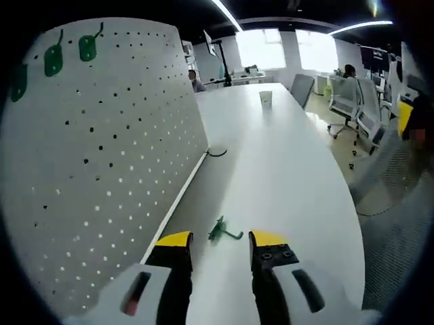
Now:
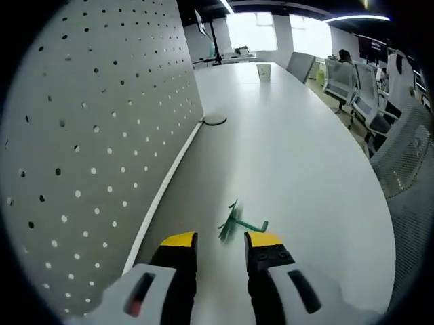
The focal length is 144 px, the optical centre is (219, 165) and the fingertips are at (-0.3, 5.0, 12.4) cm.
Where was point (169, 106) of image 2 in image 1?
[175, 136]
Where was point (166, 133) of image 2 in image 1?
[173, 164]
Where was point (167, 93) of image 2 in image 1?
[172, 123]
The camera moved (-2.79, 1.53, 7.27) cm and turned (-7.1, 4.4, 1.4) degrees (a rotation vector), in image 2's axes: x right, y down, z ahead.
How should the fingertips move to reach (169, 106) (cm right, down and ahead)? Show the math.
Match in image 1: (175, 136)
Lens distortion: too large to triangulate
Depth ≈ 19.7 cm
Right of the camera ≈ -7.5 cm
Down from the camera ≈ -9.0 cm
From the fingertips = (right, down, depth) − fingertips = (-7.5, -9.0, 19.7) − (-0.3, 5.0, 12.4) = (-7.2, -14.0, 7.3) cm
Would closing now pinch that exact spot? no
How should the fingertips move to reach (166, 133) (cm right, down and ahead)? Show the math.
Match in image 1: (173, 164)
Lens distortion: too large to triangulate
Depth ≈ 19.6 cm
Right of the camera ≈ -7.7 cm
Down from the camera ≈ -4.6 cm
From the fingertips = (right, down, depth) − fingertips = (-7.7, -4.6, 19.6) − (-0.3, 5.0, 12.4) = (-7.4, -9.6, 7.2) cm
Would closing now pinch that exact spot? no
